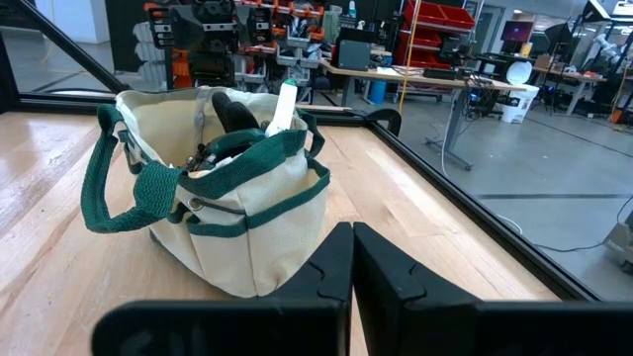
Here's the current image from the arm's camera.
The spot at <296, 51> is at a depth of 2.1 m.
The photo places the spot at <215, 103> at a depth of 0.3 m.
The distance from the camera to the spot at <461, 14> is 4.1 m.
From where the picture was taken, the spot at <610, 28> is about 4.3 m away.
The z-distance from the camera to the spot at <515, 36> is 4.3 m.
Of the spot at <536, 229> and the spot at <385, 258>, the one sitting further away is the spot at <536, 229>.
